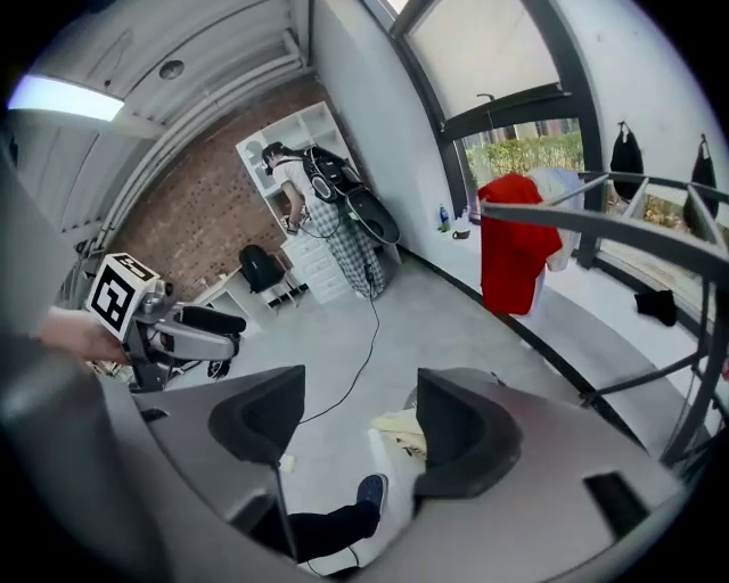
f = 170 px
Tell me how much more distant point (x=407, y=241) is than point (x=401, y=435). Use feet.
4.4 ft
Tell me how much more distant point (x=237, y=262) is than the cream garment @ (x=401, y=435). Use feet.
5.2 ft
Tell me how much more distant point (x=281, y=195) is than point (x=447, y=278). Use feet.
1.4 ft
